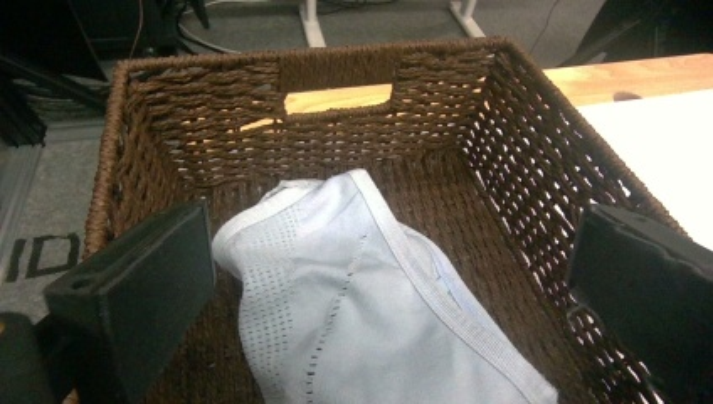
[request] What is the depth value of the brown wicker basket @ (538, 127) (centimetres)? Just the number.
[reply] 24.7
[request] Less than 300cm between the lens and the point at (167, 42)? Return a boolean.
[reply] True
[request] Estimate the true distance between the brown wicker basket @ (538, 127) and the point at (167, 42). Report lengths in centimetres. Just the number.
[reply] 142.1
